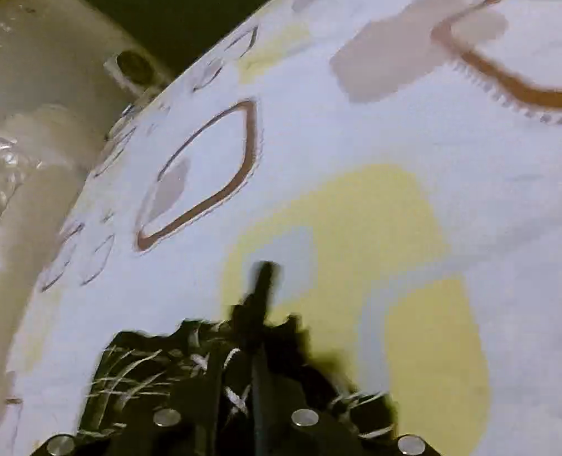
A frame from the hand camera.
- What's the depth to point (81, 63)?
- about 77.4in
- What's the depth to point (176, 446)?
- about 2.5in
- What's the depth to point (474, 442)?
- about 4.1in
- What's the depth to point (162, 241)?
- about 16.3in
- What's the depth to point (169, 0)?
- about 79.7in
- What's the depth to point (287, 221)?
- about 10.8in
